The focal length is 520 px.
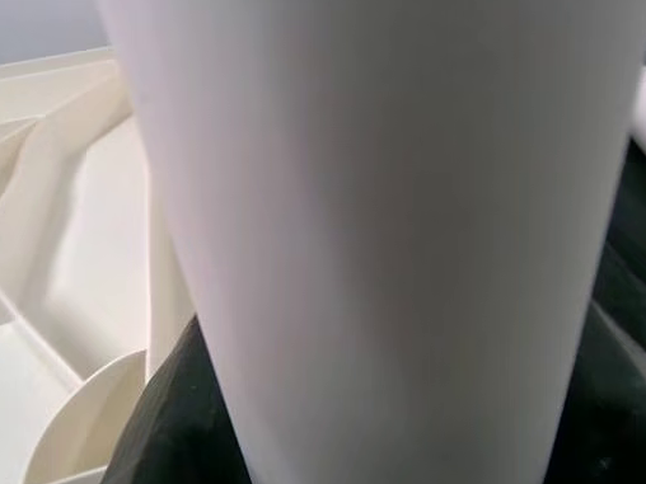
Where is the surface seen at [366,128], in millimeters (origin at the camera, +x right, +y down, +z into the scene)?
(4, -11, 49)

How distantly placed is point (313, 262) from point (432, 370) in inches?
0.79

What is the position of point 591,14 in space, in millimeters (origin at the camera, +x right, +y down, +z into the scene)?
(24, -20, 45)

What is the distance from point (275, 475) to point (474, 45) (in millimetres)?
54

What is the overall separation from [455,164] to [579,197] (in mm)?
16

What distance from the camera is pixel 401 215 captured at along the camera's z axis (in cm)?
5.3

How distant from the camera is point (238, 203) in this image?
56mm

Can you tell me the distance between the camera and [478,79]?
0.151ft

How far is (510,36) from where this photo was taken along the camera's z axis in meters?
0.04

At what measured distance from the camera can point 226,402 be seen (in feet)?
0.22

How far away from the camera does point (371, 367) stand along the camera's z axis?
2.46 inches

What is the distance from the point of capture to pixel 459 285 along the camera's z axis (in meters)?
0.06

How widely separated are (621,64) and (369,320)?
0.04m

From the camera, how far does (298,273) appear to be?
0.06m

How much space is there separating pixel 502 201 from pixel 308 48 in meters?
0.03

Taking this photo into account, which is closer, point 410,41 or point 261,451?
point 410,41

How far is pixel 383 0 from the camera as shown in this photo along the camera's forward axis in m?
0.04

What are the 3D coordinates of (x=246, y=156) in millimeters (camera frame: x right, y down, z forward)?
(-8, -9, 52)
